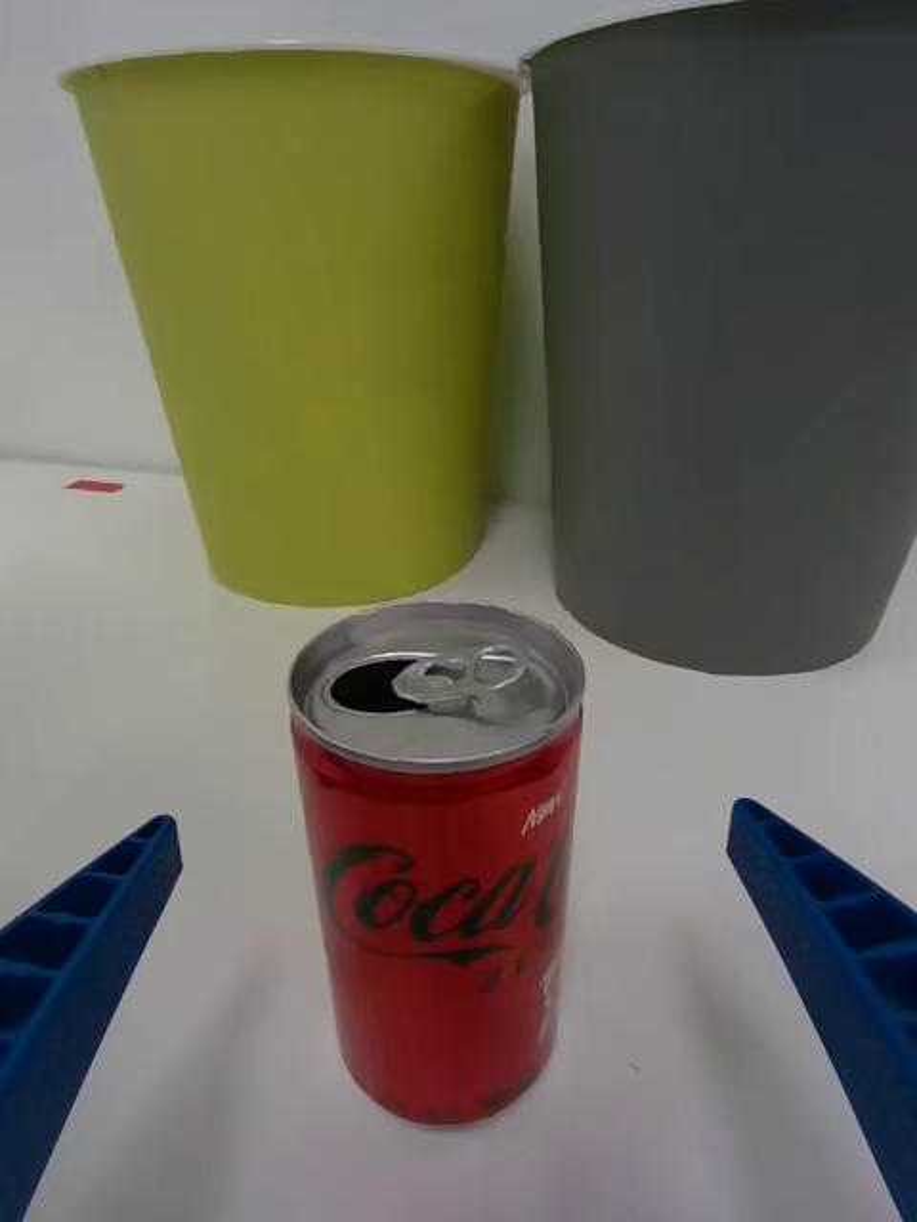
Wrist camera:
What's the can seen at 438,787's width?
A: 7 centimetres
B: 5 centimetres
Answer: B
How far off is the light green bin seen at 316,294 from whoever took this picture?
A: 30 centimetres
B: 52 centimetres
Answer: A
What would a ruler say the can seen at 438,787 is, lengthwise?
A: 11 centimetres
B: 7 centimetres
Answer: A
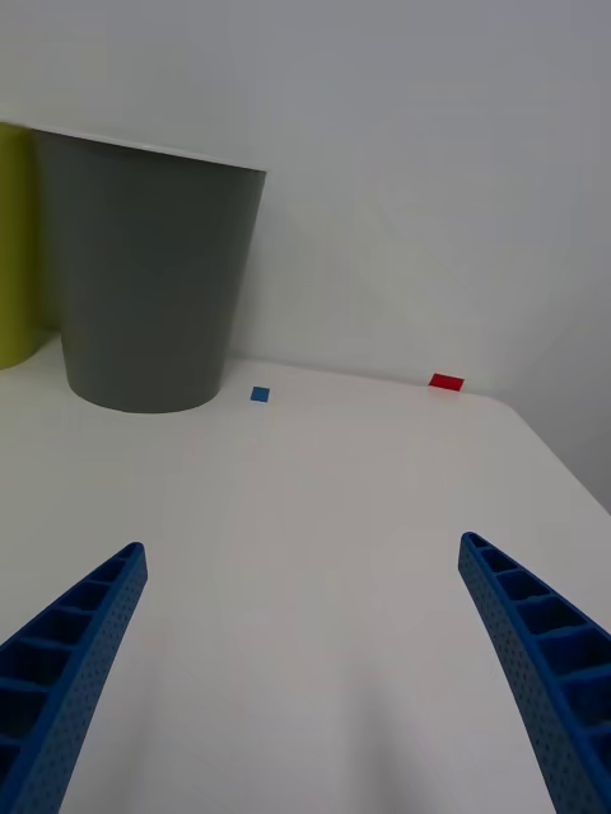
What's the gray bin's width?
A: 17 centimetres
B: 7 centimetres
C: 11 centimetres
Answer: A
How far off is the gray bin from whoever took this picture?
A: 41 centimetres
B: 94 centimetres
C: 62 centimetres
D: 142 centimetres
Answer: A
